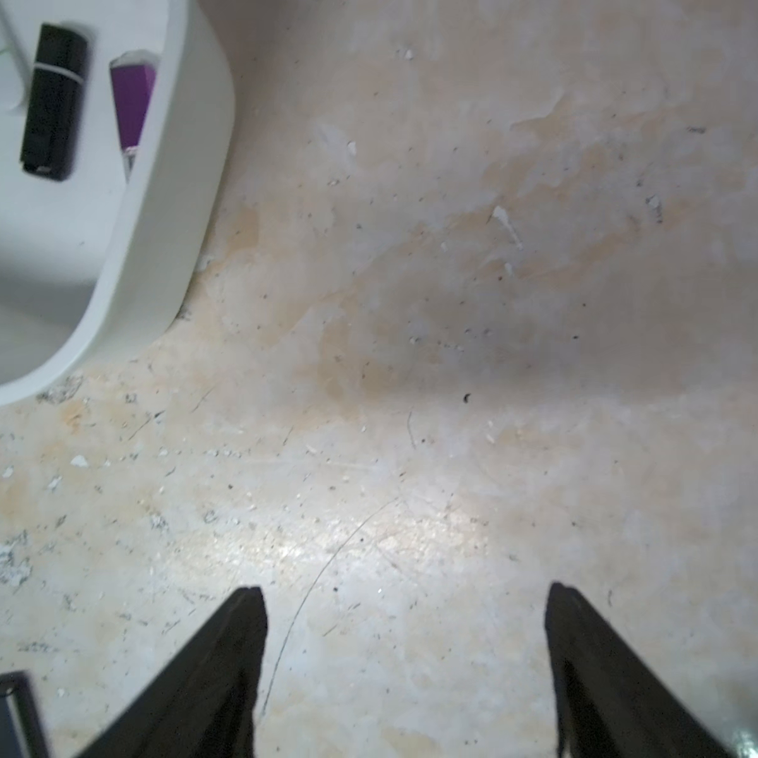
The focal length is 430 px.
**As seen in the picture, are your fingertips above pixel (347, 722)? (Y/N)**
Y

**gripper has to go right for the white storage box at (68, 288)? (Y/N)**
N

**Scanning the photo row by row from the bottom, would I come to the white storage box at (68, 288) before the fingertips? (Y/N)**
N

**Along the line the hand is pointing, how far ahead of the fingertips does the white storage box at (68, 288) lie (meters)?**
0.119

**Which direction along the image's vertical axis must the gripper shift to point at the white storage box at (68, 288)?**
up

